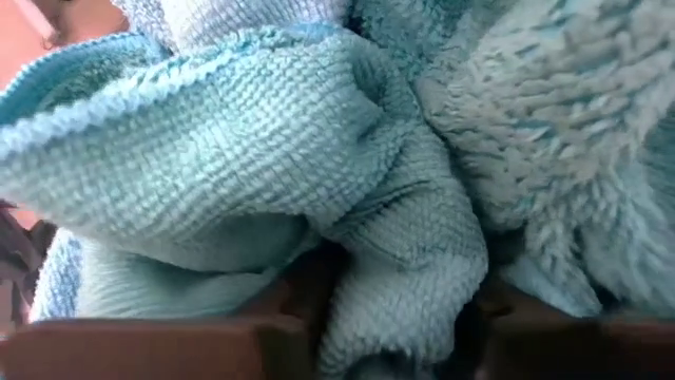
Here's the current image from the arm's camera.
How far do I shift left or right to line up with the towel @ [228, 149]? I need it in centimeters.
left 3.2 cm
